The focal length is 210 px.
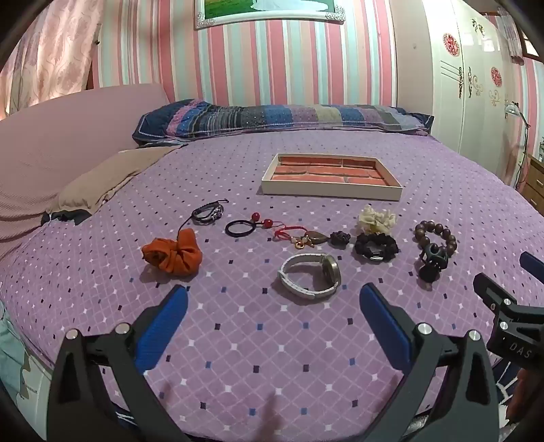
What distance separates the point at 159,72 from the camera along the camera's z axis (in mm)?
1437

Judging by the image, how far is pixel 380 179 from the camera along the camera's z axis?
1.747ft

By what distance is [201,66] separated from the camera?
145.7 cm

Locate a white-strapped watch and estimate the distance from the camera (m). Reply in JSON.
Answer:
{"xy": [309, 274], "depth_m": 0.278}

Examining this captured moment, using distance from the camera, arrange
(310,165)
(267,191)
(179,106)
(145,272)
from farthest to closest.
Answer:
(179,106) → (310,165) → (267,191) → (145,272)

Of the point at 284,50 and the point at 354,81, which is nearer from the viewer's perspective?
the point at 284,50

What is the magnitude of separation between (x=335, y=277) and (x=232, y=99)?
1917mm

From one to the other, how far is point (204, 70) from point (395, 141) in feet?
5.598

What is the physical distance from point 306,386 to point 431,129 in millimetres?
1828

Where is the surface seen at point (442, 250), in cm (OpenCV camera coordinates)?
(25.6, 4.1, 23.6)

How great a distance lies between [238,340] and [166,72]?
7.397 feet

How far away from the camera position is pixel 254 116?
1.216 meters

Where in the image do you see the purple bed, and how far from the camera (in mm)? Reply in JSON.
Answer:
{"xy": [238, 340], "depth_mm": 209}

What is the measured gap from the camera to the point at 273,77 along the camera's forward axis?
1553 millimetres

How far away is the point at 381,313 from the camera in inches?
3.20

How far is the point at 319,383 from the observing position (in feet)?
0.543

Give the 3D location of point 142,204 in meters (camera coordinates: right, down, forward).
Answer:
(-0.353, -0.051, 0.493)

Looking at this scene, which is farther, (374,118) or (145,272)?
(374,118)

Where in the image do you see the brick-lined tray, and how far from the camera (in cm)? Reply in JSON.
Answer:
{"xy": [332, 190], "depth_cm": 44.9}

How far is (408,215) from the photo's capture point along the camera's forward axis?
1.231 feet
